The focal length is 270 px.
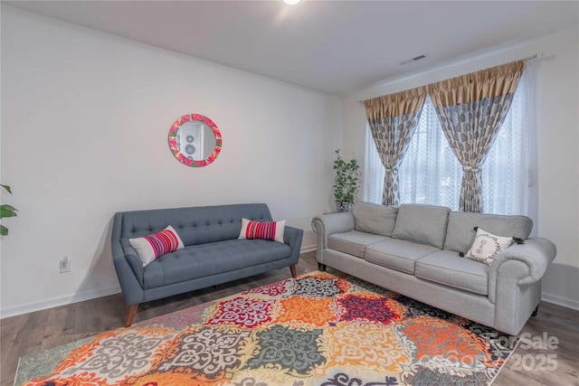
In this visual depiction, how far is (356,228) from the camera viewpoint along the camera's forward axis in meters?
3.77

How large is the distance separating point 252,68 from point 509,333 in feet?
12.3

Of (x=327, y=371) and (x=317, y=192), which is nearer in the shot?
(x=327, y=371)

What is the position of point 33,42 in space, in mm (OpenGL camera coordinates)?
(-2295, 1352, -2426)

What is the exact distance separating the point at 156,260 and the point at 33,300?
1183 millimetres

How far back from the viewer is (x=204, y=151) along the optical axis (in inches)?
135

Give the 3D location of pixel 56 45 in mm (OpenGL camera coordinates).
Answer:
(-2166, 1371, -2521)

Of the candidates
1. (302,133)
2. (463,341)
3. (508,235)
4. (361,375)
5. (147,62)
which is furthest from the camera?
(302,133)

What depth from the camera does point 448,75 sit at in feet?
11.2

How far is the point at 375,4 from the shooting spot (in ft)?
7.20

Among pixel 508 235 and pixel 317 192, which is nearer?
pixel 508 235

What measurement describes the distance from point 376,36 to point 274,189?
2.33 metres

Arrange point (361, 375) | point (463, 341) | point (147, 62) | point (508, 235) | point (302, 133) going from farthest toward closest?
point (302, 133)
point (147, 62)
point (508, 235)
point (463, 341)
point (361, 375)

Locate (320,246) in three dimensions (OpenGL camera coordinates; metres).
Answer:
(0.40, -0.68, -3.47)

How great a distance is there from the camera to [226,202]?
365 cm

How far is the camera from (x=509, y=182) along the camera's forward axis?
2.93m

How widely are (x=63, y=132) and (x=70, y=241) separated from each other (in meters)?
1.06

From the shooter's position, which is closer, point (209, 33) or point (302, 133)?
point (209, 33)

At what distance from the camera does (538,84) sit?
9.04 ft

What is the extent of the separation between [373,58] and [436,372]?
3127mm

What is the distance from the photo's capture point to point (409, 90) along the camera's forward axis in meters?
3.71

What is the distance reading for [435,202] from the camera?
3537 mm

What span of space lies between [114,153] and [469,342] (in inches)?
143
